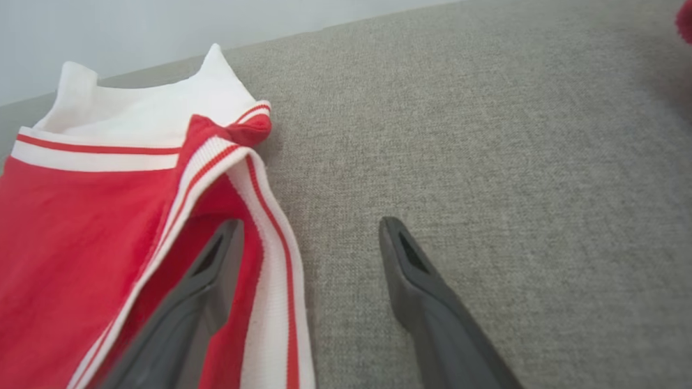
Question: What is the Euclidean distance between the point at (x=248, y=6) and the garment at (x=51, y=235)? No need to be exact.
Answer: The distance separating the point at (x=248, y=6) and the garment at (x=51, y=235) is roughly 0.40 m.

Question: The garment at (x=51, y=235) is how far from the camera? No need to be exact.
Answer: The garment at (x=51, y=235) appears at a camera distance of 0.14 m.

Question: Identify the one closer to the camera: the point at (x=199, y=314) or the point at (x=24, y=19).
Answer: Looking at the point at (x=199, y=314) and the point at (x=24, y=19), what sits nearer the lens is the point at (x=199, y=314).

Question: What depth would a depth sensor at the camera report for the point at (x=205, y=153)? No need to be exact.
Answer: The point at (x=205, y=153) has a depth from the camera of 0.11 m.

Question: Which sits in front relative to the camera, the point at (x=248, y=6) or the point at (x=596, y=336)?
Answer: The point at (x=248, y=6) and the point at (x=596, y=336) differ in depth, and the closer of them is the point at (x=596, y=336).

